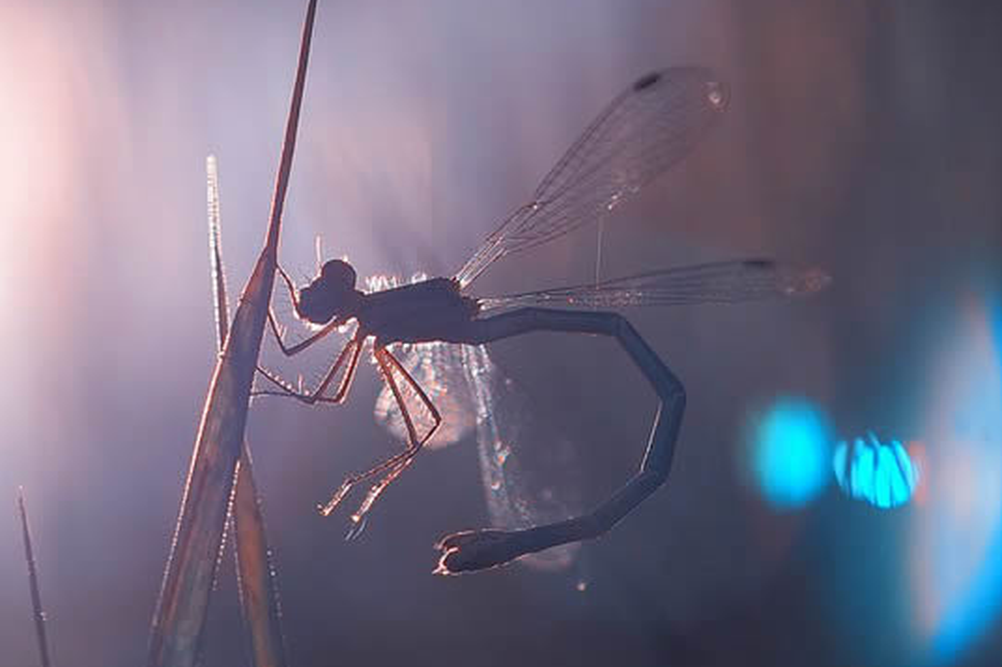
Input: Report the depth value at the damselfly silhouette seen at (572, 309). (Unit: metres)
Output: The damselfly silhouette seen at (572, 309) is at a depth of 0.076 metres.
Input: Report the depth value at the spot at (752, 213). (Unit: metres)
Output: The spot at (752, 213) is at a depth of 0.082 metres.
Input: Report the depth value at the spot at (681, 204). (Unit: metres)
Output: The spot at (681, 204) is at a depth of 0.085 metres.
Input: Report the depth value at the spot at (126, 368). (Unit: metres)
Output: The spot at (126, 368) is at a depth of 0.074 metres.
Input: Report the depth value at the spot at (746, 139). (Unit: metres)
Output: The spot at (746, 139) is at a depth of 0.081 metres.
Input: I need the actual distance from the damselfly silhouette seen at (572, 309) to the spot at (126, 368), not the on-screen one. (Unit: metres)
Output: Between the damselfly silhouette seen at (572, 309) and the spot at (126, 368), the distance is 0.026 metres.
